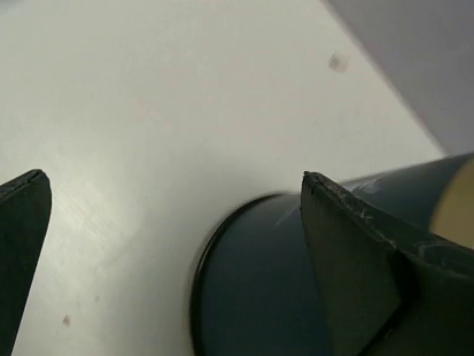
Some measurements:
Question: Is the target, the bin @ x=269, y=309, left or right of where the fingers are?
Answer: right

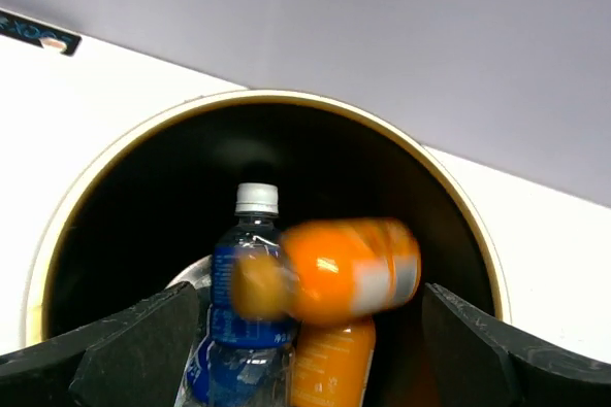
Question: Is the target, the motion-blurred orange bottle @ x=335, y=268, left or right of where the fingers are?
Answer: right

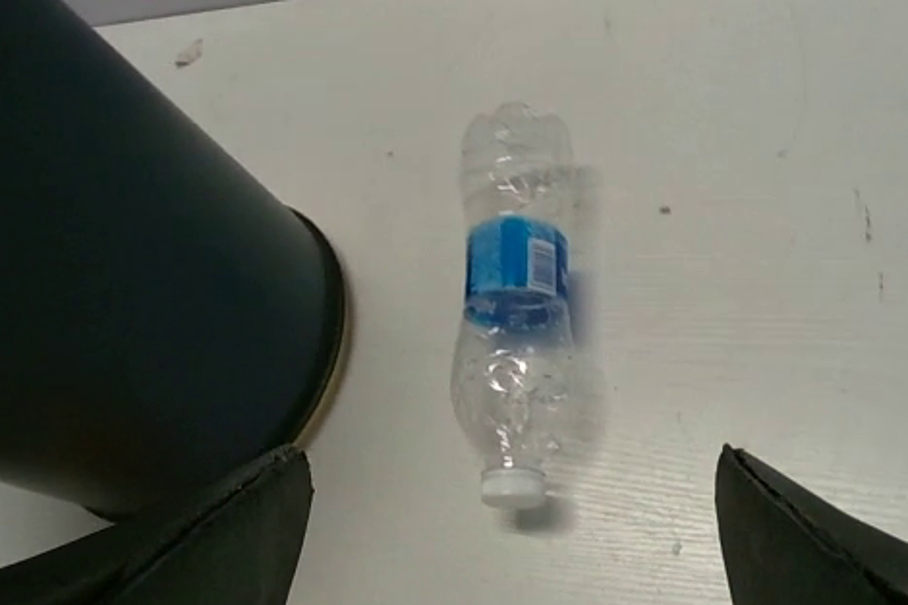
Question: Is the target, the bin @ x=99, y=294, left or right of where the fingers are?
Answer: left

